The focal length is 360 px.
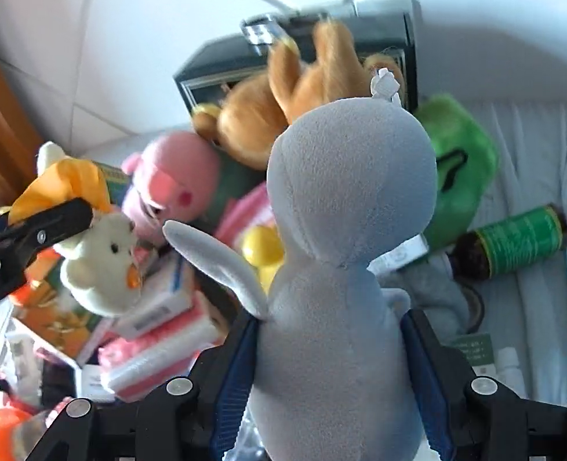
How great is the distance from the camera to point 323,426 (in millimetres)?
90

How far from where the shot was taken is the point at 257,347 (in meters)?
0.105

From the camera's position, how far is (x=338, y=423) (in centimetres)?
8.8

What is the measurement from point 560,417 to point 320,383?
6.4 cm

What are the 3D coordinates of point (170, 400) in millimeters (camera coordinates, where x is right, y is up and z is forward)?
(-27, -38, 72)

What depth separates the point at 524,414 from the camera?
55 mm

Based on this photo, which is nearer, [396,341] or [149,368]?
[396,341]

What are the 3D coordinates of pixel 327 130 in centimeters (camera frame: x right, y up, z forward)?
(1.3, 2.9, 10.1)

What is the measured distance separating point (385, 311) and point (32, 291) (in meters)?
0.316

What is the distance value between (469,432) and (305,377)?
48 millimetres

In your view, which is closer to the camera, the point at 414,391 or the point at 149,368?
the point at 414,391

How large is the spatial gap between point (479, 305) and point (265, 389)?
0.907 ft

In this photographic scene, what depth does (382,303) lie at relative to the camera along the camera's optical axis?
0.102 metres

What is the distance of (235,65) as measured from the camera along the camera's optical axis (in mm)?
367

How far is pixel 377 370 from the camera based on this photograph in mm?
91

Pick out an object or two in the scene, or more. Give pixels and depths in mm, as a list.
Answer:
- grey plush bird (351,199): 97 mm

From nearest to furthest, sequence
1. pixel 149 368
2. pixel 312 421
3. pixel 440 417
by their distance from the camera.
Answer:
pixel 440 417
pixel 312 421
pixel 149 368

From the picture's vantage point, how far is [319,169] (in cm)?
10.0
